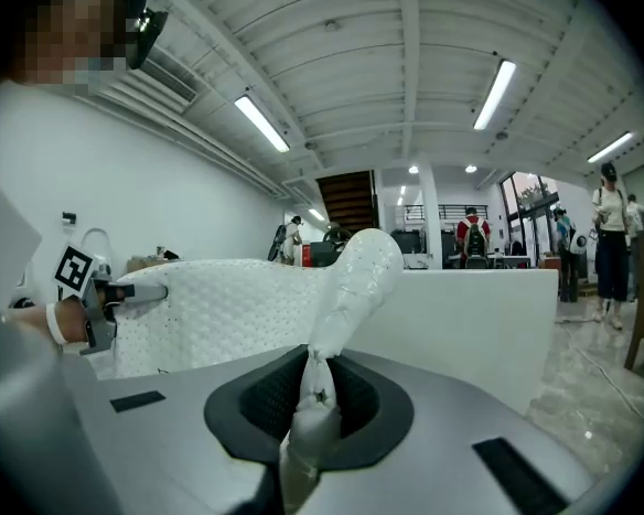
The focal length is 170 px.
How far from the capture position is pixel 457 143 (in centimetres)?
215.8

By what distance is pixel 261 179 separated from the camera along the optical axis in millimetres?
3164

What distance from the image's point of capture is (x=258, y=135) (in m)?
2.328

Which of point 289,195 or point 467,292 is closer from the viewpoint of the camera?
point 467,292

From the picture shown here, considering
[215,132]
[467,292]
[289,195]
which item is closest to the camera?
[467,292]

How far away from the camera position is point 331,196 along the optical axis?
12.970 ft

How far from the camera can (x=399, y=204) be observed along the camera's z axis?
10.580 ft

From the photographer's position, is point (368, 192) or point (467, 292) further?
point (368, 192)

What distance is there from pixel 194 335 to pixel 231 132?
124.48 inches

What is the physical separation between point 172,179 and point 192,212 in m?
0.582

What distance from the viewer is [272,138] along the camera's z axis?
2.085 metres

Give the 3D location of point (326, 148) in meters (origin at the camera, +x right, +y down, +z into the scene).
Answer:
(0.093, -2.004, 2.776)

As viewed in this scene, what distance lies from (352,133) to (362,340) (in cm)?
306.8

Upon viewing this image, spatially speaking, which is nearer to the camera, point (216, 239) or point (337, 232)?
point (216, 239)

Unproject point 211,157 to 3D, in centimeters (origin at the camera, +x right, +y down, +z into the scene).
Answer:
(-182.2, -167.6, 224.4)

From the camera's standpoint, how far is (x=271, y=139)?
82.80 inches

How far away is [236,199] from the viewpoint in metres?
3.006

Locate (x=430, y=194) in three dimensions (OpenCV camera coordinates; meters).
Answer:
(1.860, -1.090, 2.504)

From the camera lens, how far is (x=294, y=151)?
2.844 meters

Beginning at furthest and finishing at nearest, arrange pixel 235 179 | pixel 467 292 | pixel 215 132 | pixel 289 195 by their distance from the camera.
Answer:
pixel 289 195 > pixel 235 179 > pixel 215 132 > pixel 467 292

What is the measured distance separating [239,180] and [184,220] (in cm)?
146.7

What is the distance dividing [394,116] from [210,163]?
3.043 metres

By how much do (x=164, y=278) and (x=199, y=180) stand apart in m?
2.913
